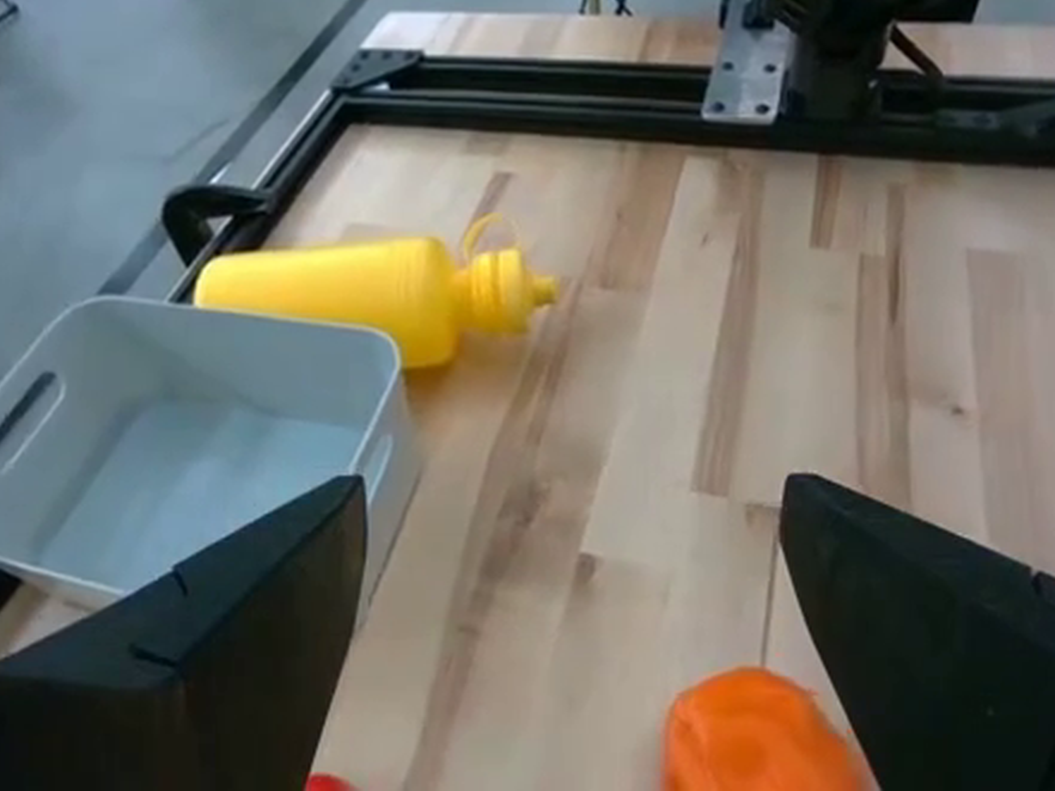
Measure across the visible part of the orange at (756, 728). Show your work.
True size ≈ 5.6 cm
Edges: (661, 728), (836, 728)
Size in the image = 836 − 661 = 175 px
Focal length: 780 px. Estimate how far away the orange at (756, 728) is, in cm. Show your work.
Distance = focal length × true size / size in the image = 780 × 5.6 / 175 = 25.0 cm
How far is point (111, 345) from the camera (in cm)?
41.2
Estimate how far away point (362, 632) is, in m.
0.352
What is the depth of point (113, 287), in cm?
195.9
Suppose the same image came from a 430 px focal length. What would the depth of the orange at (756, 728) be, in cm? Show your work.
Distance = focal length × true size / size in the image = 430 × 5.6 / 175 = 13.8 cm
